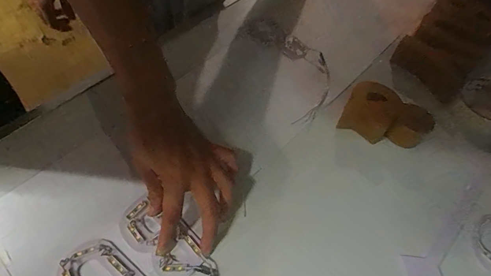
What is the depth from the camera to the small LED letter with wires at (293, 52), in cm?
51.1
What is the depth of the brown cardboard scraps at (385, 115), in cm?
44.2
